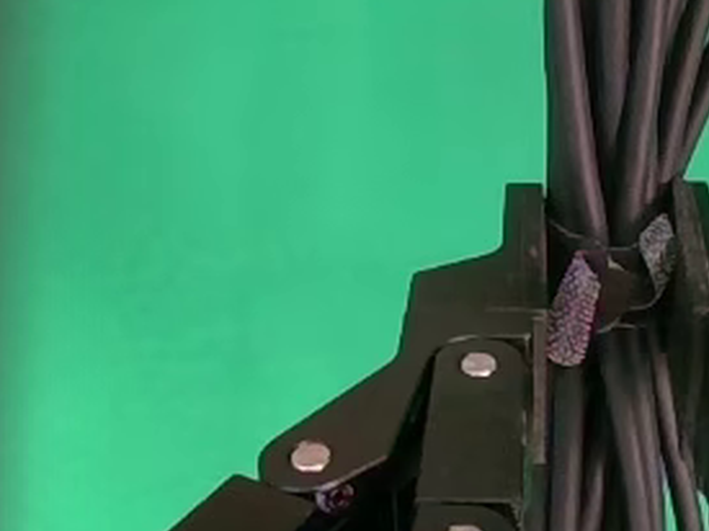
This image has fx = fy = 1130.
Checking: how far is the surface at (656, 300) from my camera right now? Answer in a sentence. From the viewpoint of this photo, the surface at (656, 300) is 14.9cm away.
how far away is the surface at (612, 65) from the camera in this shot
Answer in a sentence. Seen from the camera, the surface at (612, 65) lies at a depth of 14.2cm.
How far is the surface at (563, 315) away from the surface at (210, 318)? Tell me briefly. Straight-line distance, the surface at (563, 315) to the surface at (210, 318): 26.4cm.
Range to the surface at (210, 318)? Answer in a sentence. The surface at (210, 318) has a depth from the camera of 39.9cm.
How far is the surface at (514, 88) from me, looking through this camera? Answer in a sentence. The z-distance from the camera to the surface at (514, 88) is 32.5cm.
If I'm looking through this camera, how far away is the surface at (202, 289)? Answer in a sentence. In this image, the depth of the surface at (202, 289) is roughly 39.8cm.
